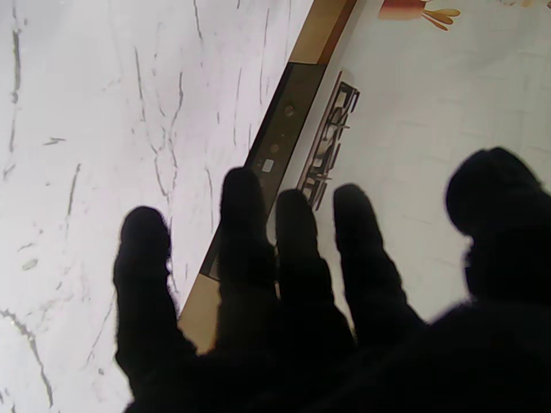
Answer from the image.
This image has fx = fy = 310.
> How far off is the surface at 46,310 from whoever took this picture?
239 mm.
> depth of the surface at 167,206
367 mm.
> Give the depth of the surface at 44,88 relative to the camera.
193 mm.
> I want to know how far the surface at 157,167 is from the camera.
330 mm.
> Let me know the depth of the surface at 3,208.
188 mm.
> I'm checking: the surface at 72,385 further than 100 mm from the camera? (Y/N)
Y.
